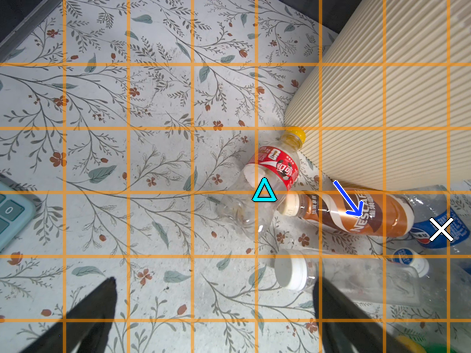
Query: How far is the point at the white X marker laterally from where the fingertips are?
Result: Right: 31.7 centimetres
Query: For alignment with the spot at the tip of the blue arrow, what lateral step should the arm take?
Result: Right: 18.2 centimetres
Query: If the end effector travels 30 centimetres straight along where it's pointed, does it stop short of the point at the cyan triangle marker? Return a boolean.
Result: False
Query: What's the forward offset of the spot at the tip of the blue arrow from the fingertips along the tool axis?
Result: 13.6 centimetres
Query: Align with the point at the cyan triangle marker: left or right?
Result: Right
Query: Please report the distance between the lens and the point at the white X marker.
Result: 27.3 centimetres
